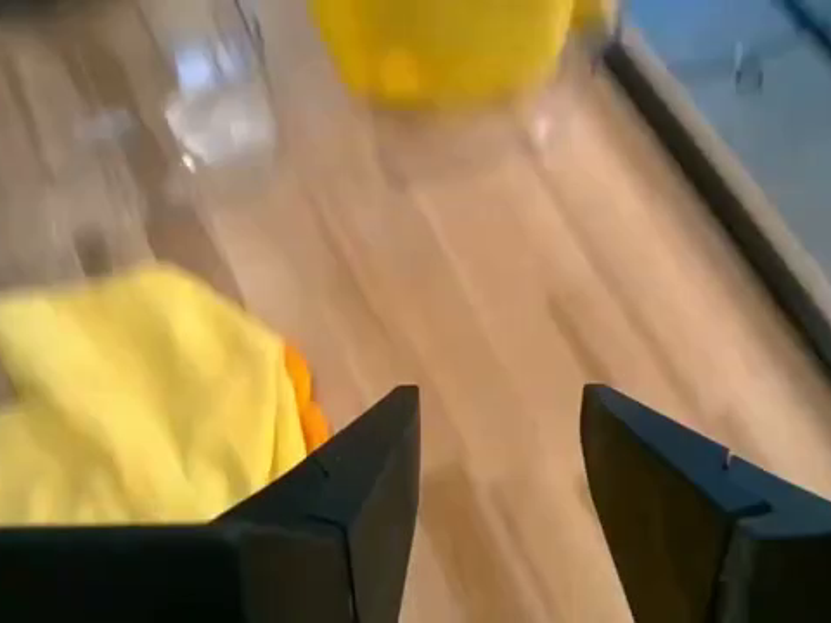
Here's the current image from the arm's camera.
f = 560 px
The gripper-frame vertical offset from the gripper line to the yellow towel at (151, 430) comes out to 10.1 centimeters down.
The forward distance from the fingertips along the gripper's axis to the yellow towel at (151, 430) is 15.0 centimeters.
